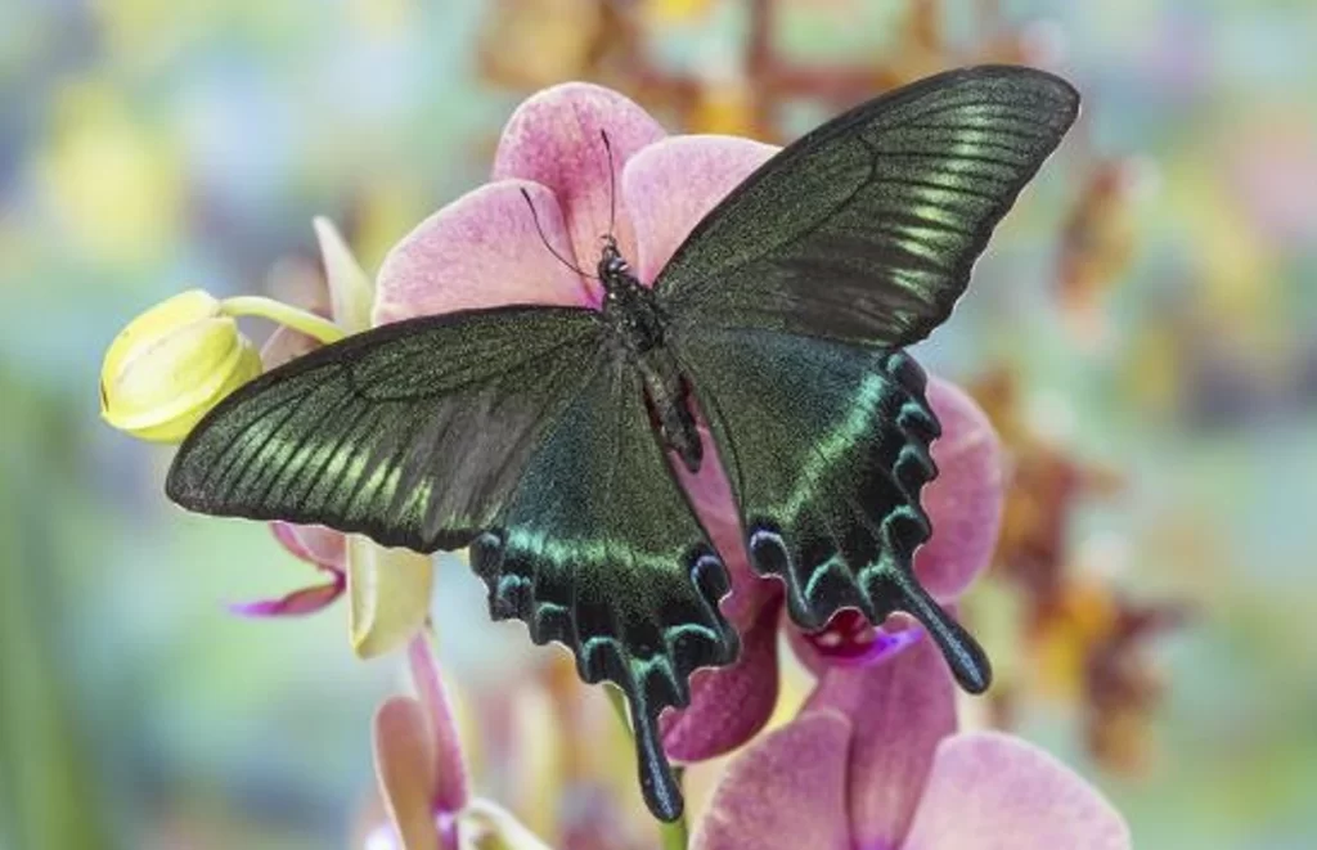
- So how far away from us is the butterfly in this picture? Answer in a sentence.
- The camera sees the butterfly at a depth of 0.330 metres.
- So how far away from us is the spot at (608, 320) in this picture? Answer in a sentence.
- The camera sees the spot at (608, 320) at a depth of 0.331 metres.
- So how far away from us is the spot at (490, 428) in this picture? Answer in a sentence.
- The camera sees the spot at (490, 428) at a depth of 0.326 metres.
